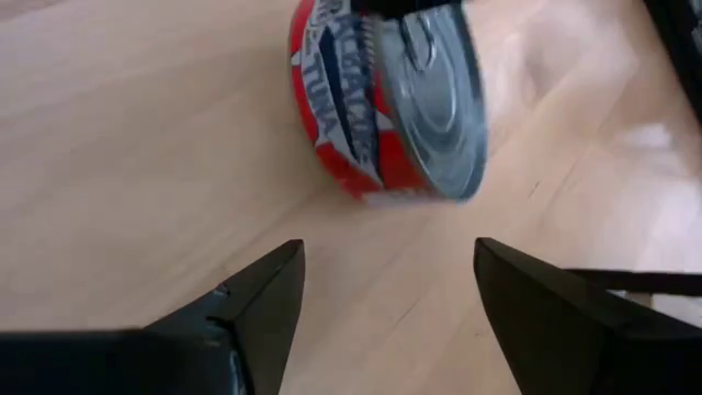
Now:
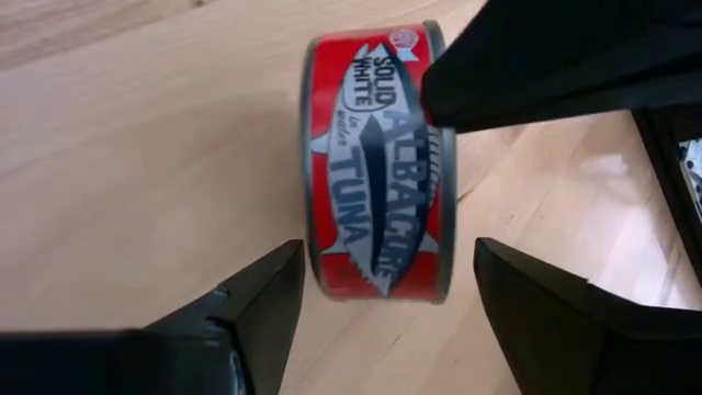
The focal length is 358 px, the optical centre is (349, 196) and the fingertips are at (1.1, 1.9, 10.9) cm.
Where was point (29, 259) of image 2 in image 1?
[27, 209]
